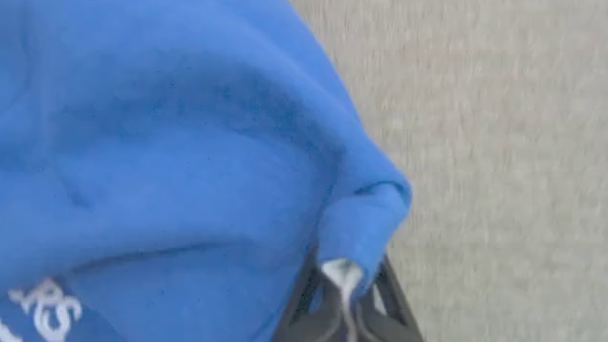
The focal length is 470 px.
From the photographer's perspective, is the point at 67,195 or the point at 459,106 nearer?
the point at 67,195

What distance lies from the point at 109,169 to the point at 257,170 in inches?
1.58

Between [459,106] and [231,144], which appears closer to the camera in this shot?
[231,144]

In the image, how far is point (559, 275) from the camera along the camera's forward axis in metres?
0.13

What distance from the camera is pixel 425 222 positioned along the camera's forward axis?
142 millimetres

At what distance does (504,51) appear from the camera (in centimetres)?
16.3

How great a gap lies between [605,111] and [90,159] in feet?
0.52

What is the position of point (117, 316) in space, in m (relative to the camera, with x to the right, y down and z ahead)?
(-0.050, 0.039, 0.128)

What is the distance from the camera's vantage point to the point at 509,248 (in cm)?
13.7

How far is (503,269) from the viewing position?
0.14 meters

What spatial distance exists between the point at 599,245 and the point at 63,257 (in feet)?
0.50

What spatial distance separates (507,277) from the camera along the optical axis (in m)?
0.13

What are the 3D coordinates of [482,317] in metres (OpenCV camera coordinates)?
(0.051, 0.042, 0.130)

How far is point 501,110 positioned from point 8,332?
0.536 feet

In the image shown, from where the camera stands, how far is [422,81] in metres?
0.16

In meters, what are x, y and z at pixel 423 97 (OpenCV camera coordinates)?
(0.041, -0.024, 0.159)

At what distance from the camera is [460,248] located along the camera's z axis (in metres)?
0.14

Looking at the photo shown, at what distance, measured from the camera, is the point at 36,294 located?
0.444 feet

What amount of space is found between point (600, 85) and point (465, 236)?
7.2cm
